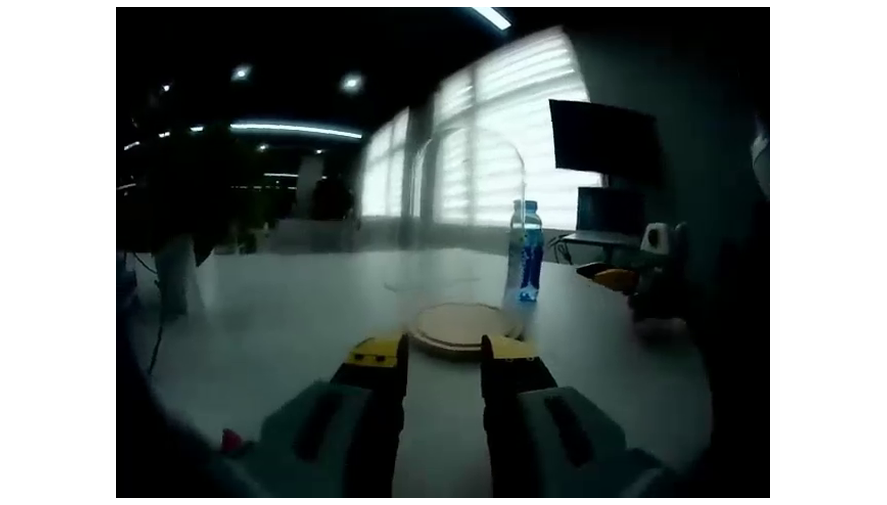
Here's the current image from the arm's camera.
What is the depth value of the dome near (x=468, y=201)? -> About 26.8 cm
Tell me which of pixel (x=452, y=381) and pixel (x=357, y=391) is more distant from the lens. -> Pixel (x=452, y=381)
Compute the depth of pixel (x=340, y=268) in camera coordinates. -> About 65.2 cm
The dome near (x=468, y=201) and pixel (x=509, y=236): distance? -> About 7.0 cm
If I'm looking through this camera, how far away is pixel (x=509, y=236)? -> About 27.5 cm
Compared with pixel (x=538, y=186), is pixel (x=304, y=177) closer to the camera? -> No
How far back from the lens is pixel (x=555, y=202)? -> About 134.3 cm
